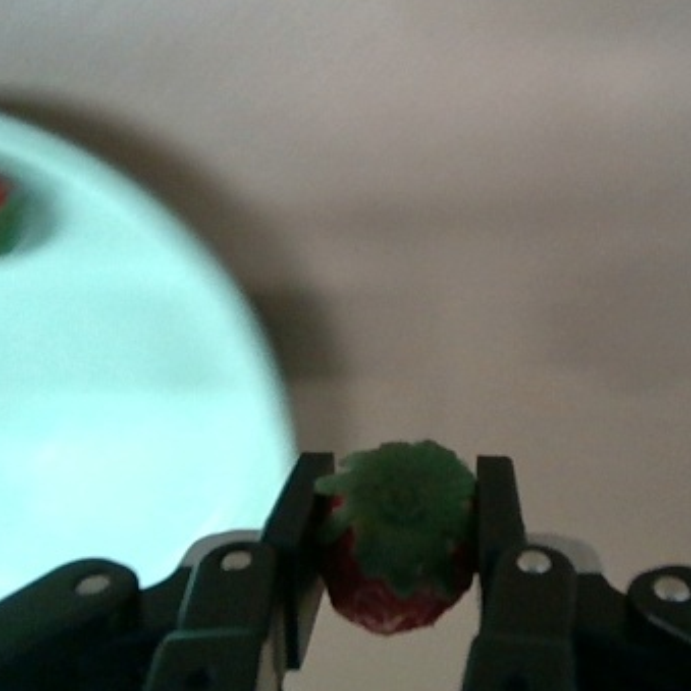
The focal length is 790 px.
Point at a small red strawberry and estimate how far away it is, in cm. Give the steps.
Pixel: (398, 537)
Edge pixels: (394, 442), (402, 631)
Size in the image = sqrt((402 - 394)^2 + (631 - 442)^2) = 189 px
True size: about 3.2 cm
Depth = focal length * true size / size in the image = 790 * 3.2 / 189 = 13.4 cm
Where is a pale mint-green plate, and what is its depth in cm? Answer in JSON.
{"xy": [76, 396], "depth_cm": 25.1}
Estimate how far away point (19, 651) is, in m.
0.095
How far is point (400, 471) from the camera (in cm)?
14.0
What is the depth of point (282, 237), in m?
0.232
